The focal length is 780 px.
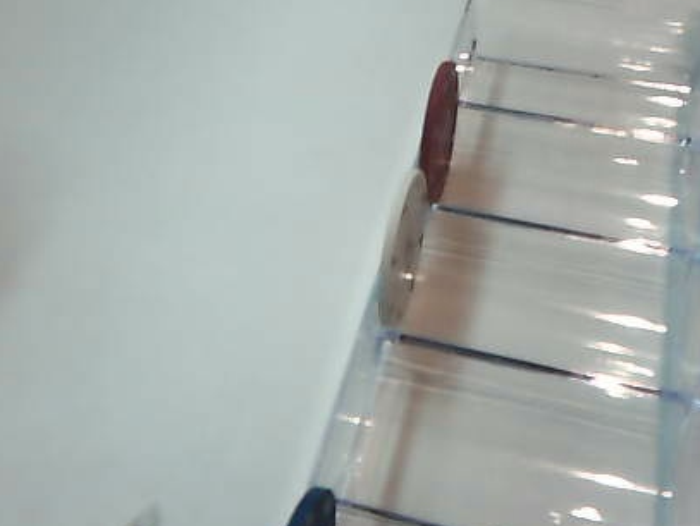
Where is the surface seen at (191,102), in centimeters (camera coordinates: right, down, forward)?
(-5.0, -5.1, 25.1)

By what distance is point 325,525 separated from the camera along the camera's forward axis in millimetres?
148

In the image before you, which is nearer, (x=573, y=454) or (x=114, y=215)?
(x=573, y=454)

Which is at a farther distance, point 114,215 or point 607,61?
point 607,61

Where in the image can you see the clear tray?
(687, 267)

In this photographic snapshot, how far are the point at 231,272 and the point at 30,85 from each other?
10.6 cm

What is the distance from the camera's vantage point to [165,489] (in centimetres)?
17.6

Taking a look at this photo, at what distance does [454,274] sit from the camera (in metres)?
0.205

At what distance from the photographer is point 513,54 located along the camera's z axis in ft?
0.845

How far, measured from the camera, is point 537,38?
0.857 feet

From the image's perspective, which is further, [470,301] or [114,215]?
[114,215]

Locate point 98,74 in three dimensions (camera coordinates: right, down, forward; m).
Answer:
(-0.082, -0.062, 0.260)

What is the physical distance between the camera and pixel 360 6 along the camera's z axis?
27.7 cm

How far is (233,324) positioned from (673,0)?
0.634 feet

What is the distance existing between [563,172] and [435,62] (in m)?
0.061

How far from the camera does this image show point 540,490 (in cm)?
17.0

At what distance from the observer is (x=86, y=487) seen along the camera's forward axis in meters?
0.178

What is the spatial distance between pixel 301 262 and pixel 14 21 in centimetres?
15.0
